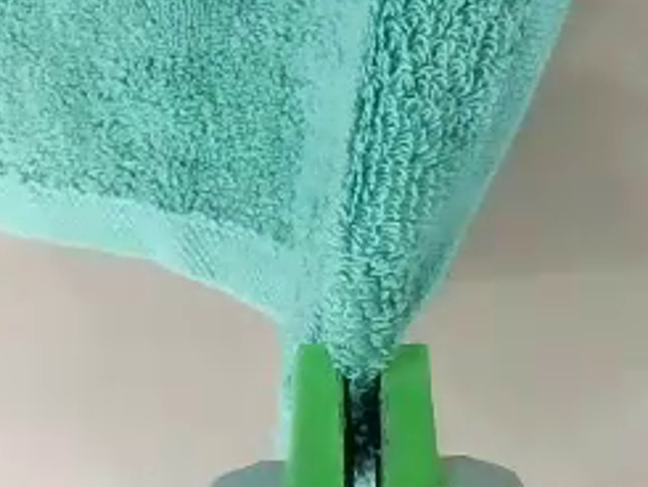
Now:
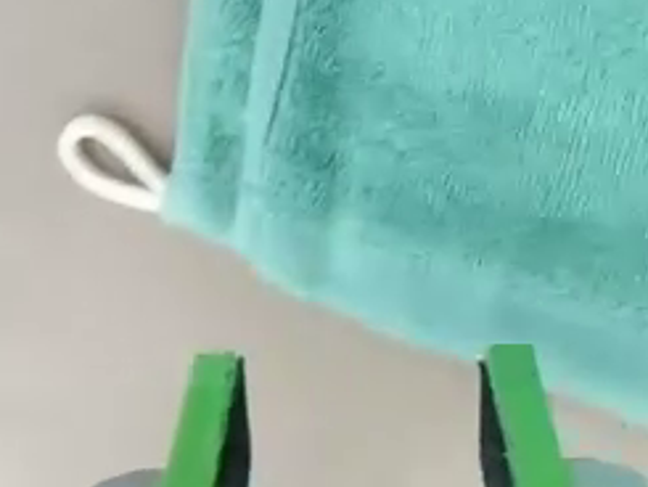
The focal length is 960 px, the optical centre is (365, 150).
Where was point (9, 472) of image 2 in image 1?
out of view
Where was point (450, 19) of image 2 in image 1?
out of view
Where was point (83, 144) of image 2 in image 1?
out of view
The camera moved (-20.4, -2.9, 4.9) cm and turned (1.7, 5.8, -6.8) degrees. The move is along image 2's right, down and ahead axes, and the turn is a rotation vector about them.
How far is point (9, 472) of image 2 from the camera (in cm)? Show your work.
Same point in image 1: out of view, so can't triangulate
Depth by eye ~ 29.0 cm
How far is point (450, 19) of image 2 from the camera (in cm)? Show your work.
Same point in image 1: out of view, so can't triangulate
Depth by eye ~ 21.0 cm
